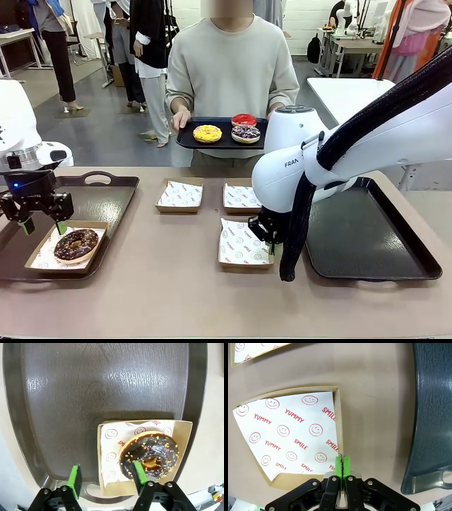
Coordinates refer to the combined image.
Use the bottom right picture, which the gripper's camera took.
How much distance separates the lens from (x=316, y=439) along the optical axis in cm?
15.3

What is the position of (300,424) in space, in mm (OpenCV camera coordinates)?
(-47, -7, 146)

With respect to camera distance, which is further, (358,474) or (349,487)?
(358,474)

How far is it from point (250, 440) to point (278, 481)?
82mm

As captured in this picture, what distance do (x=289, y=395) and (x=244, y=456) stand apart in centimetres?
16.9

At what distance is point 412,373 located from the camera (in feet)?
0.410

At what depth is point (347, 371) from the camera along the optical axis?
0.429ft

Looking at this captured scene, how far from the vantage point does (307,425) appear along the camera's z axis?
0.480ft

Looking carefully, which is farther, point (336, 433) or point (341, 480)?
point (336, 433)

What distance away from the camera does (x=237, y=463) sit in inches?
8.02

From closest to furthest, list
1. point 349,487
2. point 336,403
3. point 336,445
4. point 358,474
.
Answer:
point 349,487
point 358,474
point 336,403
point 336,445

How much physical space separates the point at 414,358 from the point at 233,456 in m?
0.353

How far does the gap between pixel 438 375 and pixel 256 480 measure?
373 millimetres

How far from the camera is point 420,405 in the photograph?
13.5 centimetres

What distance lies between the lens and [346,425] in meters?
0.157

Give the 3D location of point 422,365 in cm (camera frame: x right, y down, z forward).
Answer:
(9.8, -7.6, 11.4)

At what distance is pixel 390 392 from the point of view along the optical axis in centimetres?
13.7
